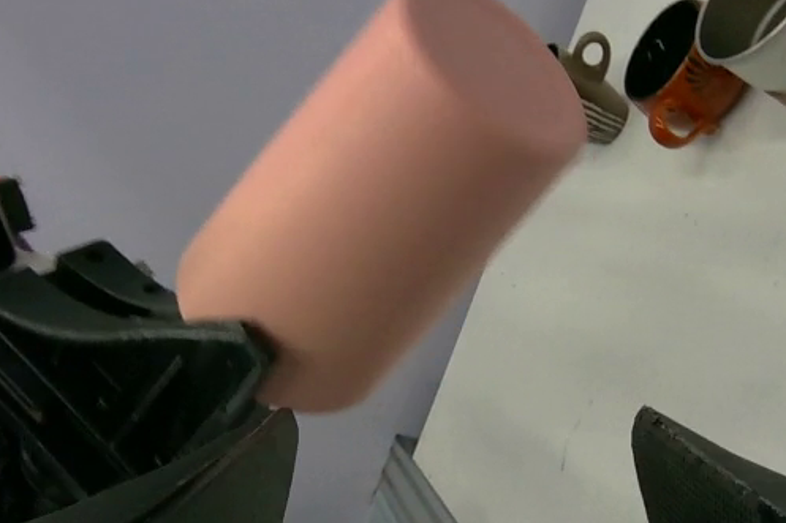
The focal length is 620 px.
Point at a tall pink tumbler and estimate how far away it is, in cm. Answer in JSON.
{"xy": [385, 193], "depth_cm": 15.7}
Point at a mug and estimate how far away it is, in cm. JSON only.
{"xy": [687, 94], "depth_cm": 40.5}
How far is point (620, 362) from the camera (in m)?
0.459
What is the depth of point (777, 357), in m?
0.346
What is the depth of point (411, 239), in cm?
16.5
